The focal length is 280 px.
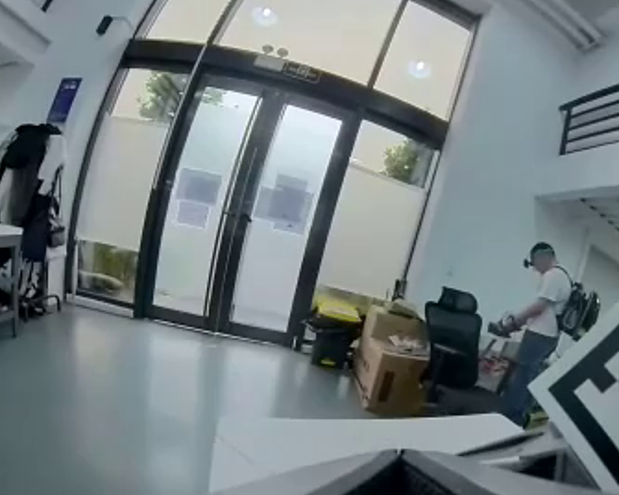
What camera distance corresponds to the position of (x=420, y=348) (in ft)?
6.662

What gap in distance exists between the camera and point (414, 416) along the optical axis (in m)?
1.798

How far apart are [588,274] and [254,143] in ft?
14.471

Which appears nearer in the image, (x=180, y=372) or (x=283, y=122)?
(x=180, y=372)

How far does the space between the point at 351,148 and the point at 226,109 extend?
128.1cm

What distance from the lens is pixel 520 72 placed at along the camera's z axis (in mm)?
2547

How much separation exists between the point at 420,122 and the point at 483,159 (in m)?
0.765

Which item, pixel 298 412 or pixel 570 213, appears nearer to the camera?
pixel 298 412

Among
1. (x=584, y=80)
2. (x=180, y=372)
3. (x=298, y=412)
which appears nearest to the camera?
(x=298, y=412)

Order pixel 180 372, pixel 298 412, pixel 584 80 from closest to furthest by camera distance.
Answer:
pixel 298 412 → pixel 180 372 → pixel 584 80

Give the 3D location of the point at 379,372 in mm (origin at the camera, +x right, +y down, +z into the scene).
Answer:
(469, 883, 1809)

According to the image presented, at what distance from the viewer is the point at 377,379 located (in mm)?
1810

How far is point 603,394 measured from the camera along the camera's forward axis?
0.185 ft

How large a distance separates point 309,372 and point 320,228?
4.482 feet

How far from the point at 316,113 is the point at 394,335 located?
2.273 metres

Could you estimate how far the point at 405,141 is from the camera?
2857 millimetres

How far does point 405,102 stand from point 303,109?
1030 millimetres

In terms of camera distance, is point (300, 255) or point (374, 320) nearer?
point (374, 320)

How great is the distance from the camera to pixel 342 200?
2.850 metres

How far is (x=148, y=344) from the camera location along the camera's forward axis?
2298mm

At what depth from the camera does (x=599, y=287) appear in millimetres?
2581

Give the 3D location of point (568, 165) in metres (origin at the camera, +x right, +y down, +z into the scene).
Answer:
(2.563, -1.051, 2.151)

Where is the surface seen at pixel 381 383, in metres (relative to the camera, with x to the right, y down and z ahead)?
(0.485, 0.976, 1.808)
